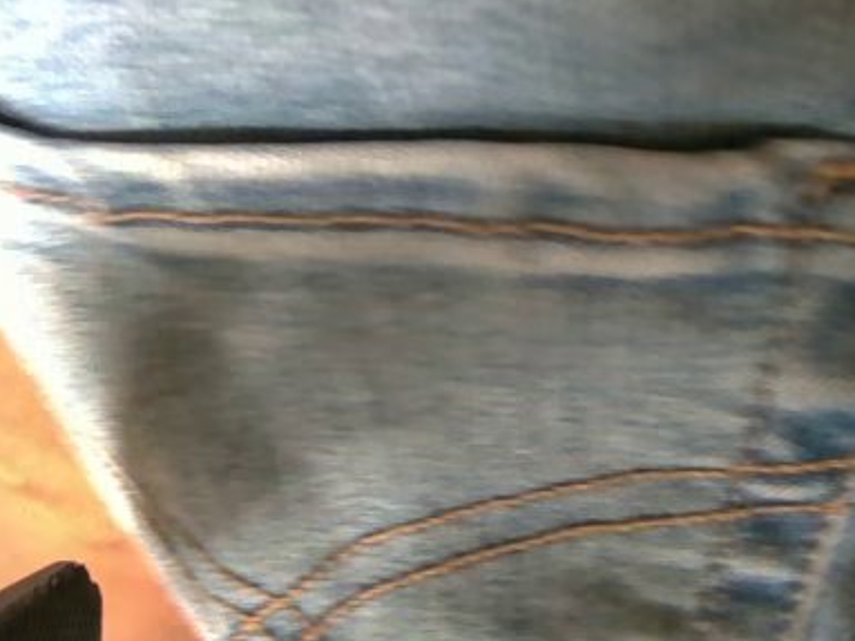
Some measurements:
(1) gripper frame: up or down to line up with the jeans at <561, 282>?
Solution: Move the gripper up.
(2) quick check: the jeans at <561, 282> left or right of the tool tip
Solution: Going by the photo, right.
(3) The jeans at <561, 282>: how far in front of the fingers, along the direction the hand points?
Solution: Roughly 1.2 in ahead of the tips.
